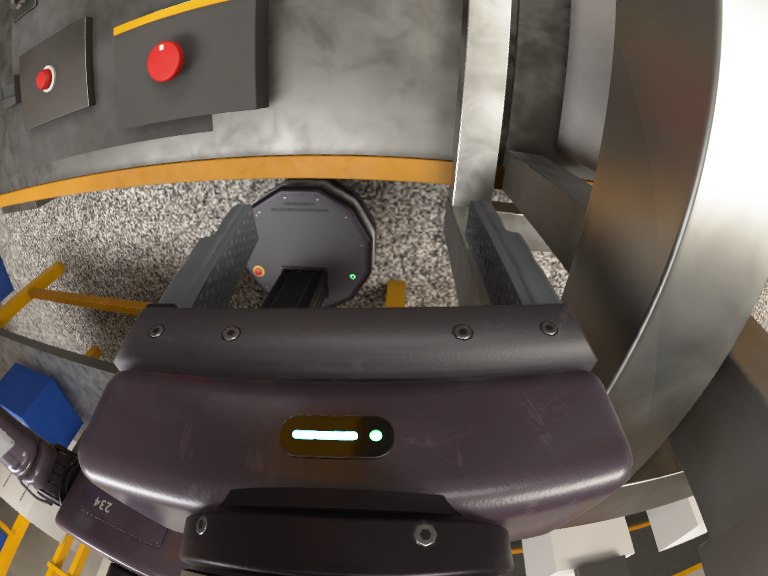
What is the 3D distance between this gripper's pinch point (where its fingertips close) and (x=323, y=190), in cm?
104.6

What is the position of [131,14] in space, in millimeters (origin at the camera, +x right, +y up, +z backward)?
(-426, 461, -353)

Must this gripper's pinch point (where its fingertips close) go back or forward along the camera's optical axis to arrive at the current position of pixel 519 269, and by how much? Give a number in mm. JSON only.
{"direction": "back", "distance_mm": 48}

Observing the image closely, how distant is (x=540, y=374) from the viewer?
65 mm

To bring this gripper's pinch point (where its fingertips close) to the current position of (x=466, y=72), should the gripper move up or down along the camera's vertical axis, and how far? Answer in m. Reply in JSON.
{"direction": "up", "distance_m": 0.237}

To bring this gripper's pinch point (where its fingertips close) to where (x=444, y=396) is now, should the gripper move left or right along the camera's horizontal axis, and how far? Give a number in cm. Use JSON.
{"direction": "right", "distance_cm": 2.2}

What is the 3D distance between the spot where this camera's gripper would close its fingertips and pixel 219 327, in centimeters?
10.0

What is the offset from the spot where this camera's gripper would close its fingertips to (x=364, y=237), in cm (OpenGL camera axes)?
(-5.7, 14.3, -105.4)

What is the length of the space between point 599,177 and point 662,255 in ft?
0.144

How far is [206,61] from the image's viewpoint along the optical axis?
37.4 centimetres

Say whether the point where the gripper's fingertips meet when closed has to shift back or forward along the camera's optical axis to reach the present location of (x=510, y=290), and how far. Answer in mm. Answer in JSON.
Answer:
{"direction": "back", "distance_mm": 51}

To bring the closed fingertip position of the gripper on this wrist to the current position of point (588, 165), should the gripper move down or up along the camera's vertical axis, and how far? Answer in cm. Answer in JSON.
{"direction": "up", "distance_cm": 11.8}

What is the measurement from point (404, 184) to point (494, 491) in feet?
4.560

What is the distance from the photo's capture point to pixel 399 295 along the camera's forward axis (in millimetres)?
1491

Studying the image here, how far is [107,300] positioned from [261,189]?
0.991 meters

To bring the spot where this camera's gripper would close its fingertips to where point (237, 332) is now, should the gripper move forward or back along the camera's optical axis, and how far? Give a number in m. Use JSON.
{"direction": "back", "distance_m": 0.088}

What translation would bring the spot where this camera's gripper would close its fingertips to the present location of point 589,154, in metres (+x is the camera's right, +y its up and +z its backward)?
(0.262, 0.131, -0.198)

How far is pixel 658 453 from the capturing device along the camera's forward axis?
0.144 m

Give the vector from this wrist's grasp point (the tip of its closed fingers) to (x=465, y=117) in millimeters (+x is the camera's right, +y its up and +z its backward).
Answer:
(115, 186, -245)

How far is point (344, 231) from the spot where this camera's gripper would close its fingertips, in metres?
1.066
